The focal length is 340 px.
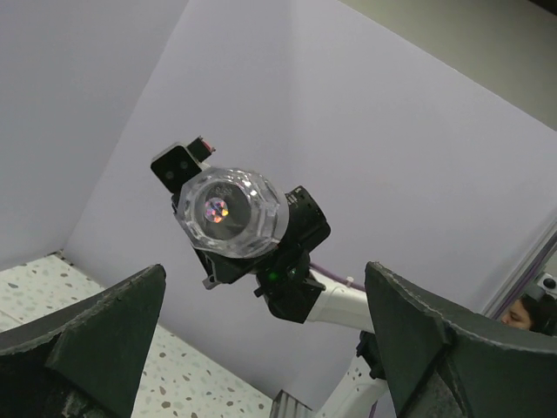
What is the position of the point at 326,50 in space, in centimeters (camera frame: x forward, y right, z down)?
(79.5, 10.1, -37.8)

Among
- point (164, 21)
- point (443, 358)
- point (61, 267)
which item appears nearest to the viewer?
point (443, 358)

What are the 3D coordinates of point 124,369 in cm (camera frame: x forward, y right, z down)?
(10.7, -5.1, 5.0)

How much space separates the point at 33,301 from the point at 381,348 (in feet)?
2.800

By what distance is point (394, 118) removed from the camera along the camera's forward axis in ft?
2.598

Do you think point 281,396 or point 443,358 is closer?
point 443,358

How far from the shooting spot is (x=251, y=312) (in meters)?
0.916

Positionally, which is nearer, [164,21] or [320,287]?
[320,287]

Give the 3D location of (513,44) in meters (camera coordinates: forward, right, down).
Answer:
(2.043, 1.399, -1.015)

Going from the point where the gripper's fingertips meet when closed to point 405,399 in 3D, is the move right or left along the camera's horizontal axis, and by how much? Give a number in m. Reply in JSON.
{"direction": "right", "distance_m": 0.045}

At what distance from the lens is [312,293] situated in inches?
17.10

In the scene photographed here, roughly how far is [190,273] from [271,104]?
494 millimetres

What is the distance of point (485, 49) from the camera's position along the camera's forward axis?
206.7 centimetres

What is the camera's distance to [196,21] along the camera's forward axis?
0.833 meters

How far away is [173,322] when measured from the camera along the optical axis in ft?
3.112

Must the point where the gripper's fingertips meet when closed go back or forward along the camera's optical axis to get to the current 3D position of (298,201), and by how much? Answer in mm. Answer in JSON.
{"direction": "forward", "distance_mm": 249}

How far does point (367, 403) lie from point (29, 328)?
23.40 inches

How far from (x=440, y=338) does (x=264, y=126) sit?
0.803m

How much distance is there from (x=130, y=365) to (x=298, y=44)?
0.829 m

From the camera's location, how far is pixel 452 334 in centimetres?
7.5

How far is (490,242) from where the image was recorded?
79.8cm

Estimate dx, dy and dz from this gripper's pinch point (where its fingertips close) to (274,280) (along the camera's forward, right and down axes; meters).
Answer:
(0.269, -0.004, 0.060)

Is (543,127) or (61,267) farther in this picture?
(61,267)

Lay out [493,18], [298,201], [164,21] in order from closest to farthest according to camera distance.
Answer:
[298,201], [164,21], [493,18]

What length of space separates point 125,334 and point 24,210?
0.825 meters

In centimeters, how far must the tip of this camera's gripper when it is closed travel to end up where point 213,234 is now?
4.5

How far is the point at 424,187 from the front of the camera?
31.60 inches
